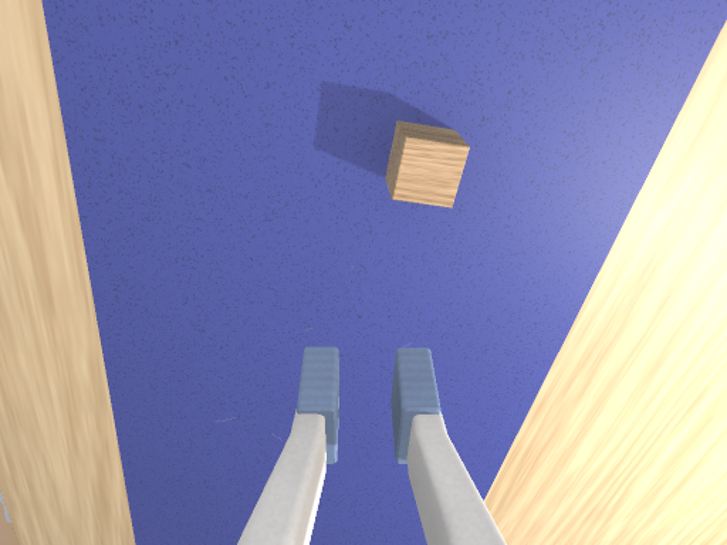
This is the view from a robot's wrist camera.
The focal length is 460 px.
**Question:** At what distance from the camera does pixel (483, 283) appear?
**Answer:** The picture puts pixel (483, 283) at a depth of 26.1 centimeters.

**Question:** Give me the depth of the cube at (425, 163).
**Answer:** The cube at (425, 163) appears at a camera distance of 19.3 centimeters.

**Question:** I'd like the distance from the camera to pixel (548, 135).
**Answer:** The camera is separated from pixel (548, 135) by 21.8 centimeters.

